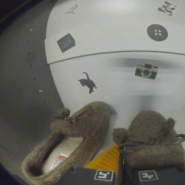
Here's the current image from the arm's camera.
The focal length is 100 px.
[INFO] the shoe cabinet at (x=144, y=92) range from camera: 8 inches
[INFO] spatial distance the shoe cabinet at (x=144, y=92) to pixel (x=140, y=38): 5 inches
[INFO] lens-to-pixel (x=140, y=38) distance: 6 inches
